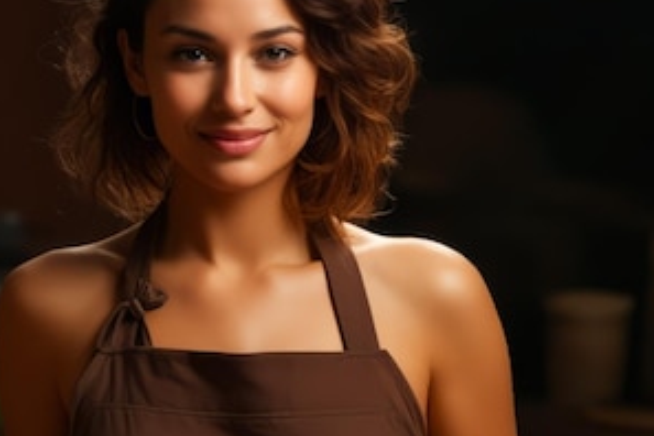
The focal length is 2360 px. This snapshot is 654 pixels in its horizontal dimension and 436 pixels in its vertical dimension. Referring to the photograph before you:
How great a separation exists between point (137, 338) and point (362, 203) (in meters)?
0.31

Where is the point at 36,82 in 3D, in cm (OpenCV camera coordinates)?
(-65, -30, 530)

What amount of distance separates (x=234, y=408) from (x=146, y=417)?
99mm

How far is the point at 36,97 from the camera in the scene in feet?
17.4

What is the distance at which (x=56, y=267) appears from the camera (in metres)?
2.81

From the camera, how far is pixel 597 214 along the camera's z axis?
4.89 metres

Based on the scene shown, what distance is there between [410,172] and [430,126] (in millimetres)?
113

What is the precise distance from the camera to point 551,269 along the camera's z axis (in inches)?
195

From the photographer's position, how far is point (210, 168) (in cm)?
256

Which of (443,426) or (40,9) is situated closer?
(443,426)

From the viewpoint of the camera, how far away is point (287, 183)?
2745 millimetres

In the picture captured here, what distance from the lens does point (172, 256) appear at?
2.75 meters

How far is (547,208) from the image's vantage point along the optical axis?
195 inches

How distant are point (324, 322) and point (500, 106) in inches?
91.7

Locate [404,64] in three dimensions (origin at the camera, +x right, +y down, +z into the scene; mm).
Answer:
(89, -177, 2756)

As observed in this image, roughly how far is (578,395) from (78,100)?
2274mm

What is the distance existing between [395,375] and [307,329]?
0.11m

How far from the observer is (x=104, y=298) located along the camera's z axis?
277cm

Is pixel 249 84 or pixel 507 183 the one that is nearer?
pixel 249 84

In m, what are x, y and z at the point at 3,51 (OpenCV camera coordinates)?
(-0.73, -0.37, 5.32)

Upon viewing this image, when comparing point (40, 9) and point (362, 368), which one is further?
point (40, 9)
